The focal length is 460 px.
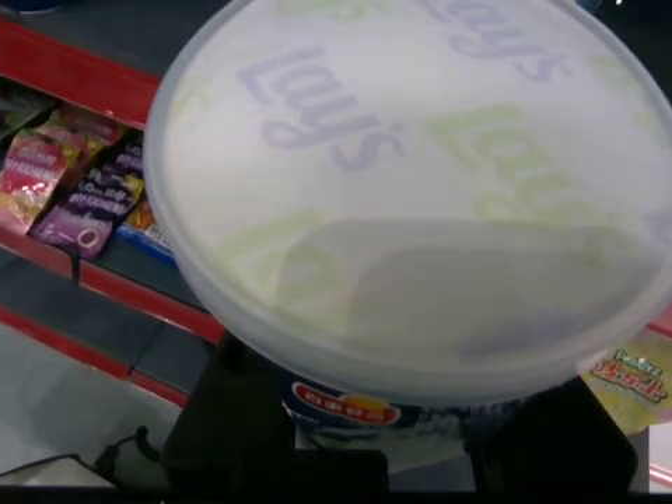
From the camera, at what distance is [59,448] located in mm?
1028

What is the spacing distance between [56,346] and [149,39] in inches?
38.89

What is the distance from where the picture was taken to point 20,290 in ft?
3.520

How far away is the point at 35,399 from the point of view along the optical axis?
1059 mm

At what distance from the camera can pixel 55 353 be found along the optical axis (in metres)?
1.108

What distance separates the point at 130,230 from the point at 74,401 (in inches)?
23.48

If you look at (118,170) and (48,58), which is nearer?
(48,58)

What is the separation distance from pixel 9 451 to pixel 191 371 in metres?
0.427

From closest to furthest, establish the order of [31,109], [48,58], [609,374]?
[48,58] → [609,374] → [31,109]

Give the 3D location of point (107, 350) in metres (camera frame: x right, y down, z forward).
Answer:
(-0.512, 0.221, 1.030)

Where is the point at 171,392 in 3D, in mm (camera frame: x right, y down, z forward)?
(-362, 310, 1015)

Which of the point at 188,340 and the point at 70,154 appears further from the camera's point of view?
the point at 188,340

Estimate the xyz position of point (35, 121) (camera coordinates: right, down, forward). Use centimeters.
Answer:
(-54.9, -23.9, 84.0)

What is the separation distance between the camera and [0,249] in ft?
3.661

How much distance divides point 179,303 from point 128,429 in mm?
547

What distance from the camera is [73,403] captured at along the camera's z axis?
3.483 feet

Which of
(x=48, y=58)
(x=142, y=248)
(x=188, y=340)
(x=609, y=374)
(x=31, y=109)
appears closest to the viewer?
(x=48, y=58)

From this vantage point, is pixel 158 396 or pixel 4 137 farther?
pixel 158 396

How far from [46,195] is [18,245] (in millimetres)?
91

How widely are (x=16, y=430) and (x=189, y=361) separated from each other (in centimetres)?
41.5

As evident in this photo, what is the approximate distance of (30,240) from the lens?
71.9 cm

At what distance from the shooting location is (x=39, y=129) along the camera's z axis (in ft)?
2.597

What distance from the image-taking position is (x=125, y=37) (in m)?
0.338
